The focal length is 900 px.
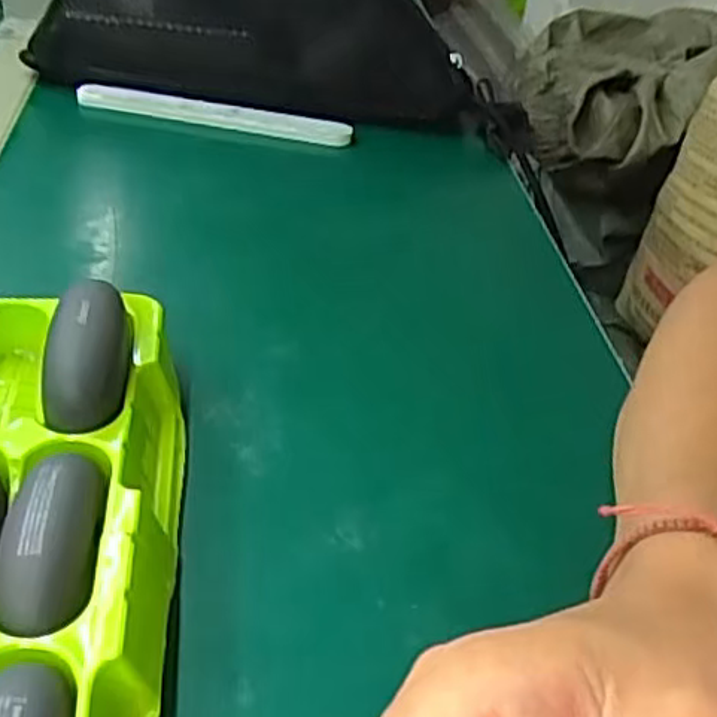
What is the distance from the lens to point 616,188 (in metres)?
1.434

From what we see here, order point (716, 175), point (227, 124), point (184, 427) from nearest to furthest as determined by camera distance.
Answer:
point (184, 427) → point (227, 124) → point (716, 175)

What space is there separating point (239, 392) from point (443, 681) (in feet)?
0.658

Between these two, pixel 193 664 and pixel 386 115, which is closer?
pixel 193 664

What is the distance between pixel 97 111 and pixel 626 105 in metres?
1.032

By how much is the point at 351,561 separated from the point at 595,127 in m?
1.210

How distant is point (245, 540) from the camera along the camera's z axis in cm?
29.3

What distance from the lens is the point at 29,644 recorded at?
0.738ft

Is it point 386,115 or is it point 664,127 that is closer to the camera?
point 386,115

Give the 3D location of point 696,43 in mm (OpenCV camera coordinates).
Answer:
(544, -507, 1460)

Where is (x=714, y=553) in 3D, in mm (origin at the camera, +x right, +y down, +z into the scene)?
(89, 49, 230)

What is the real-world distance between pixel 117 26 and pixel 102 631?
0.438 meters

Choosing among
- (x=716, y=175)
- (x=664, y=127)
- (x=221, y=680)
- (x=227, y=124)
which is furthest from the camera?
(x=664, y=127)

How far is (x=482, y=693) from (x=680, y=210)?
1.203 metres

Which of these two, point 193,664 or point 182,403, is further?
point 182,403

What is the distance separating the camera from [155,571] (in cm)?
25.9

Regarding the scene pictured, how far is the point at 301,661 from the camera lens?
26.3 cm

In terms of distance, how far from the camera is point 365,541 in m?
0.303

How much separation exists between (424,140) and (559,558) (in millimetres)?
355

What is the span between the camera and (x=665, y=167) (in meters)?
1.386

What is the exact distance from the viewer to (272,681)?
10.08 inches

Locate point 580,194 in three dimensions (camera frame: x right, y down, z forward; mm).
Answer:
(389, -288, 1588)

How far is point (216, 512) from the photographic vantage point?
0.300m
